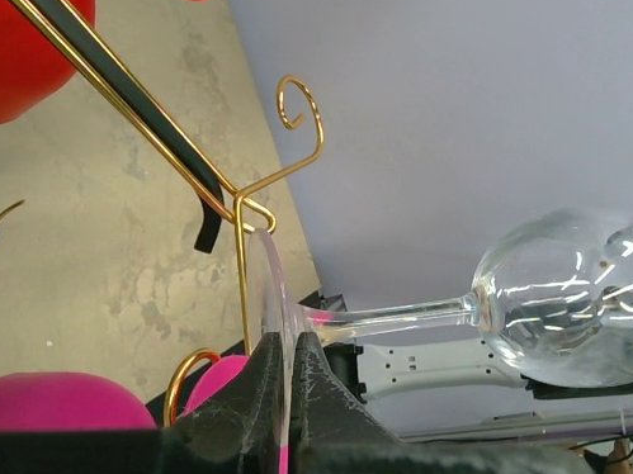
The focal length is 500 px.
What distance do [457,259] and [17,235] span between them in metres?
0.641

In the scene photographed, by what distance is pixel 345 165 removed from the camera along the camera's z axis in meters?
0.885

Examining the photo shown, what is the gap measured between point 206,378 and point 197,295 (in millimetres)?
436

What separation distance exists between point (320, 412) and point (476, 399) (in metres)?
0.850

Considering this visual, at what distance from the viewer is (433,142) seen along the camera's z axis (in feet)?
2.676

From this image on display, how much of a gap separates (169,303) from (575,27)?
669mm

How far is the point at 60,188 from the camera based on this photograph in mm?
489

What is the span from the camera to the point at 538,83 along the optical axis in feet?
2.410

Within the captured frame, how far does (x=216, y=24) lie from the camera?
2.715 ft

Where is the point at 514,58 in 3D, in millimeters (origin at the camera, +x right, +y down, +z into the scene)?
(297, -267, 745)

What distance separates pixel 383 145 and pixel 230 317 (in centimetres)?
40.0

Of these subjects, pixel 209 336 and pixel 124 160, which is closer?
pixel 124 160

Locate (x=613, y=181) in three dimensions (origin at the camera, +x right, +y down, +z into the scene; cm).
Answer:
(43.0, -8.0, 71.0)

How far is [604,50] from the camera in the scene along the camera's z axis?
69.1 cm

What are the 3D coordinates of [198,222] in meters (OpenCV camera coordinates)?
(-0.156, -0.019, 0.657)

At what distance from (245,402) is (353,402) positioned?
0.020 metres

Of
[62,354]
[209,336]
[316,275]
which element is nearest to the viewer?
[62,354]

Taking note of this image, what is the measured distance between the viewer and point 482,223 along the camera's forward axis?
0.803 metres

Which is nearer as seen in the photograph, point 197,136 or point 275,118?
point 197,136

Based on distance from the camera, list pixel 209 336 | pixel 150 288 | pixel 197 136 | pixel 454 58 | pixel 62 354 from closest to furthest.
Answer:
pixel 62 354 < pixel 150 288 < pixel 209 336 < pixel 197 136 < pixel 454 58

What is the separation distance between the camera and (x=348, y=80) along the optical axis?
0.860m

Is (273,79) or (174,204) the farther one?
(273,79)

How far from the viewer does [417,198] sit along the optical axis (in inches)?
33.14
